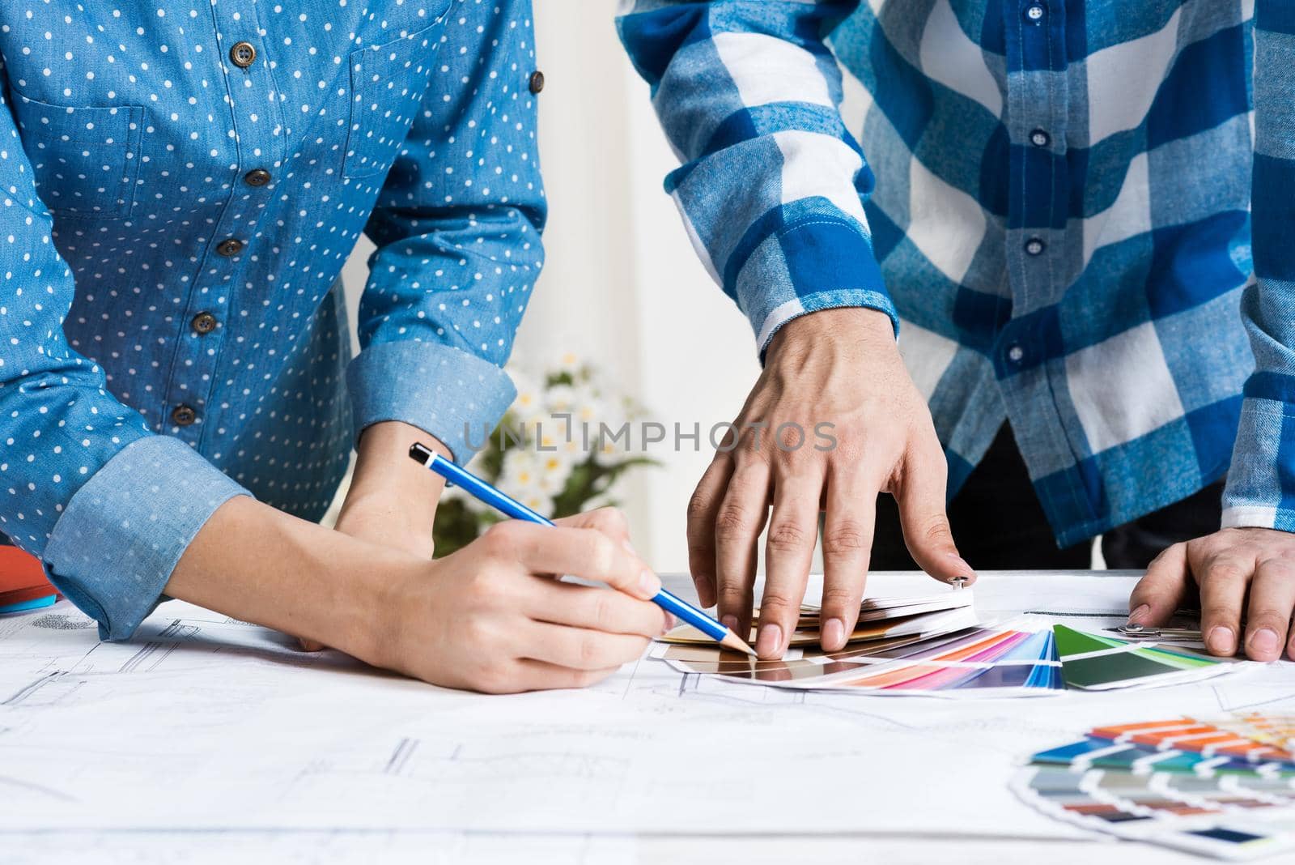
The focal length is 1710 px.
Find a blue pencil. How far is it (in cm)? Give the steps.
Position in the image: (534, 517)
Endpoints: (412, 447), (754, 654)
Size in pixels = sqrt((754 - 412)**2 + (654 - 447)**2) = 400 px
Physical size ~ 16.8 cm
Distance from the camera = focal length * physical size / size in pixels = 1710 * 16.8 / 400 = 71.8 cm
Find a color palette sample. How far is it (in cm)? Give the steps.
Position in the image: (947, 657)
Endpoints: (657, 646), (1242, 662)
Size in pixels = sqrt((1242 - 657)**2 + (662 - 646)**2) = 585 px
Physical size ~ 25.0 cm
Distance from the camera = focal length * physical size / size in pixels = 1710 * 25.0 / 585 = 73.1 cm
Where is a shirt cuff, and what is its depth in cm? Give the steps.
Position in the image: (133, 531)
Endpoints: (78, 607), (192, 448)
Size in pixels = sqrt((192 - 78)**2 + (607 - 448)**2) = 196 px
Physical size ~ 8.4 cm
Distance from the camera = focal length * physical size / size in pixels = 1710 * 8.4 / 196 = 73.3 cm
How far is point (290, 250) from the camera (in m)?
0.899
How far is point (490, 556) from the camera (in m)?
0.694
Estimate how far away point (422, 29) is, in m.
0.877
